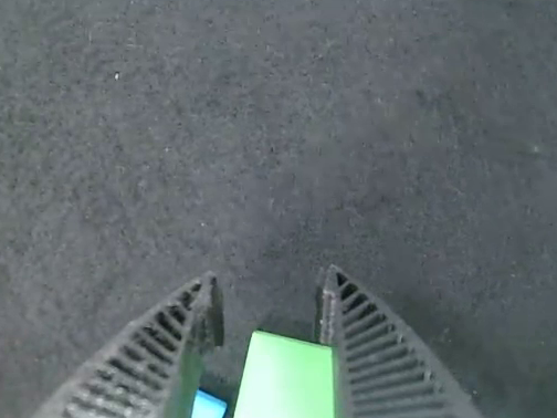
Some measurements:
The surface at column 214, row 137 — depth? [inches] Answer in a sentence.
From the lens, the surface at column 214, row 137 is about 7 inches away.
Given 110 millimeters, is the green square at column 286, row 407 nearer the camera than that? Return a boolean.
False
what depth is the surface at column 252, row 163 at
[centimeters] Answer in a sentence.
The camera sees the surface at column 252, row 163 at a depth of 16 centimeters.
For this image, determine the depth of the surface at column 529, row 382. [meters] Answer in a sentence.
The surface at column 529, row 382 lies at roughly 0.15 meters from the camera.
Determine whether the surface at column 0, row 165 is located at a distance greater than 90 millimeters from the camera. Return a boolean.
True
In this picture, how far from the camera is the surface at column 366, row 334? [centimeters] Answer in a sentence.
Seen from the camera, the surface at column 366, row 334 lies at a depth of 10 centimeters.
